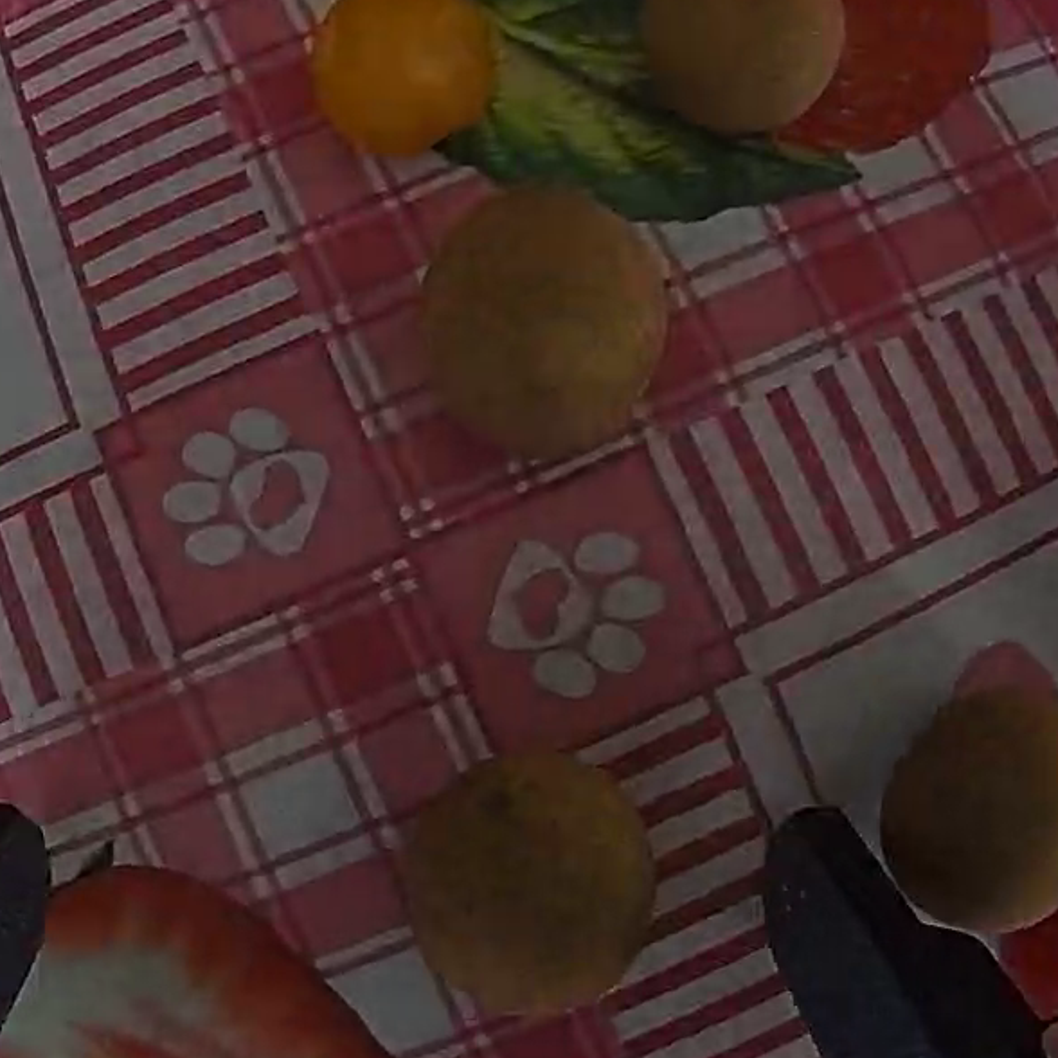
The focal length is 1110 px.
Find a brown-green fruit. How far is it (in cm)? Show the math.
Pixel: (526, 878)
Opposite edges: (409, 915), (652, 855)
Size in the image = √((652 - 409)² + (915 - 855)²) = 250 px
Actual size ≈ 2.5 cm
Distance from the camera = focal length · actual size / size in the image = 1110 · 2.5 / 250 = 11.1 cm
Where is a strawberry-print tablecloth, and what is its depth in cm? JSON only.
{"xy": [209, 299], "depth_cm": 13.3}
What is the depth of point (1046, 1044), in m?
0.067
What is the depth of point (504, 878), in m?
0.103
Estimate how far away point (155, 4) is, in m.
0.140
